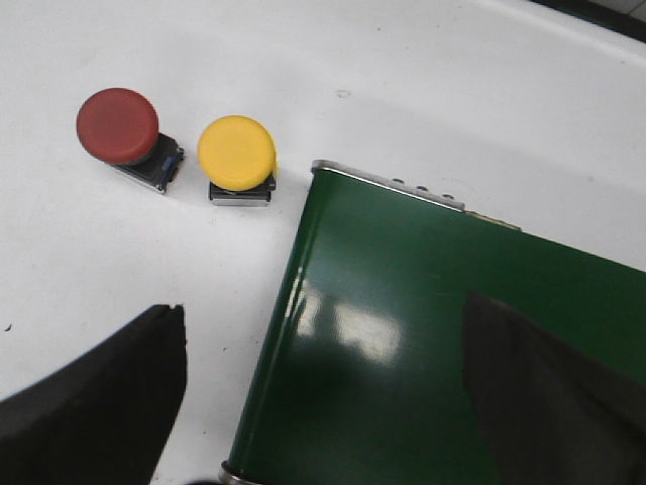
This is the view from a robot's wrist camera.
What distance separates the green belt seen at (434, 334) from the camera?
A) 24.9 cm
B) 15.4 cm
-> A
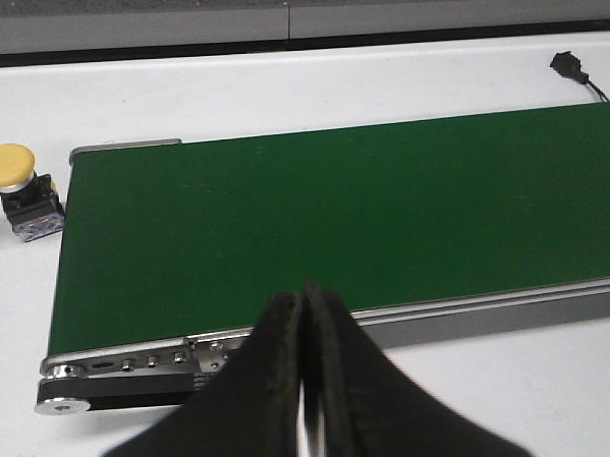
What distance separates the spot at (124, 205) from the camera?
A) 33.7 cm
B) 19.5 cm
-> A
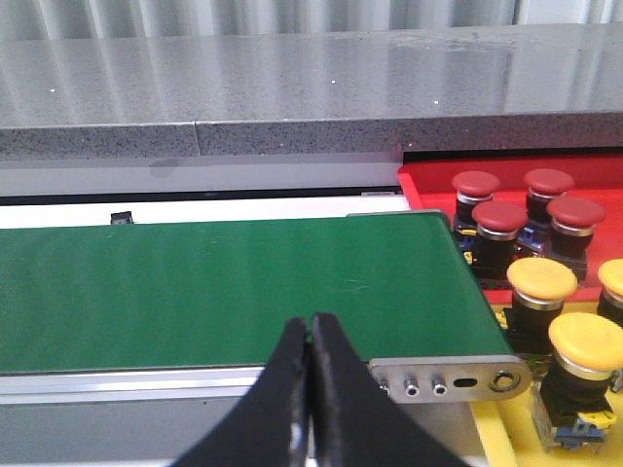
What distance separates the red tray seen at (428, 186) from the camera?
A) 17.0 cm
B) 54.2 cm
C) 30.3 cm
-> B
